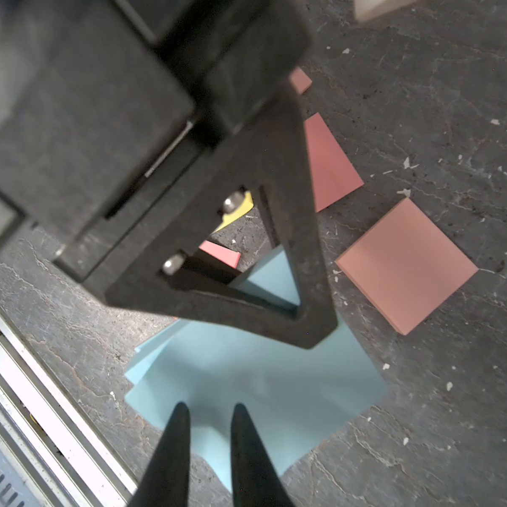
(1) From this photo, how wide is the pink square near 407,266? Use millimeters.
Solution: I'd estimate 80 mm.
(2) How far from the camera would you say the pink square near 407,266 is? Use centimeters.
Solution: The depth is 24.2 cm.
